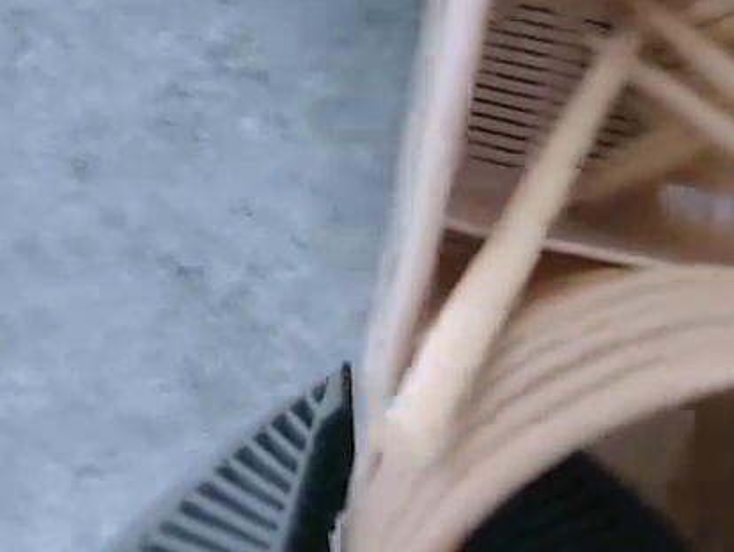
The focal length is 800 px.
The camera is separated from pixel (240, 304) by 24.4 cm.
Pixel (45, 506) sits 26.8 cm from the camera.
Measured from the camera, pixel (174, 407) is 25.4 cm away.
